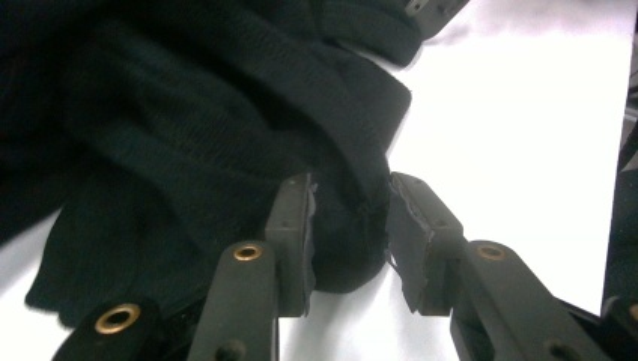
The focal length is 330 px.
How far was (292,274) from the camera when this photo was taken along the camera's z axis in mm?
73

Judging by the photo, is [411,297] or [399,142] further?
[399,142]

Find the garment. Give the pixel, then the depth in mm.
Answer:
(188, 136), 108 mm

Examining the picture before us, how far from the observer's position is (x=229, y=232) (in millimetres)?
115

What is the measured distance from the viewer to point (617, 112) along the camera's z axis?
17.6 cm

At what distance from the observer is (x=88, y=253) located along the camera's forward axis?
0.13m

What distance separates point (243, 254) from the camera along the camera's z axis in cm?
7.0

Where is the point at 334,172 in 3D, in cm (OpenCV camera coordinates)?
(0.5, -0.3, 11.7)

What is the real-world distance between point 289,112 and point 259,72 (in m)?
0.02

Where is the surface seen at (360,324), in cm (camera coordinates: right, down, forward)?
(1.6, 5.6, 12.7)

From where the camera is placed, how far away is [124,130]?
0.11m

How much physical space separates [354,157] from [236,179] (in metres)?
0.04

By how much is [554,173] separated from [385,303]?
0.348 ft

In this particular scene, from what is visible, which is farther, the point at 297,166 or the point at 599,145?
the point at 599,145

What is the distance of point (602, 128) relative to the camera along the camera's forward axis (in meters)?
0.17

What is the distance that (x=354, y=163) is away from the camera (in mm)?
112

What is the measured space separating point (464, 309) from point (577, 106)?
17.2cm

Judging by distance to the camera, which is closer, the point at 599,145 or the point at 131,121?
the point at 131,121
